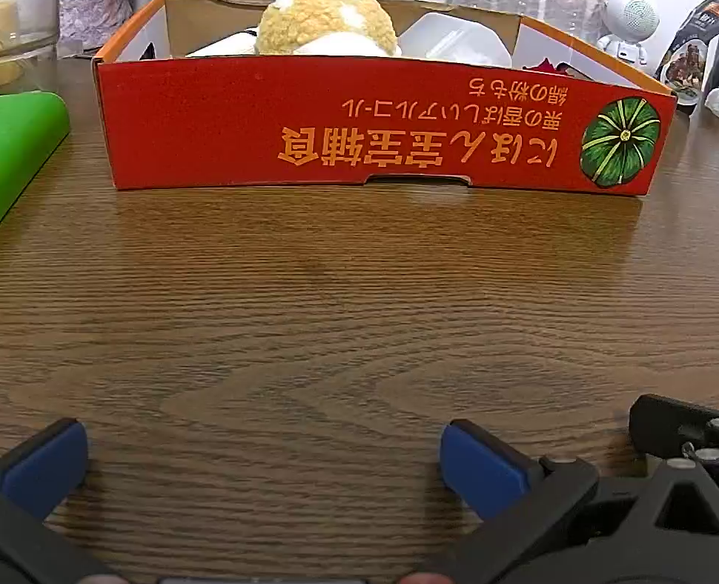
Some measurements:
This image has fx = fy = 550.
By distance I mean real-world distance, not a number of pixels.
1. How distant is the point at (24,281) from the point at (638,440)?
23.6 cm
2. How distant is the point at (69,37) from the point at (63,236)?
40.4 cm
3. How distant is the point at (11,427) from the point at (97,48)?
51.0 cm
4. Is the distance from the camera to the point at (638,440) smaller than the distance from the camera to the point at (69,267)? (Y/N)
Y
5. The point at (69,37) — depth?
49.0 cm
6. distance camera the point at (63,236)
22.4 cm
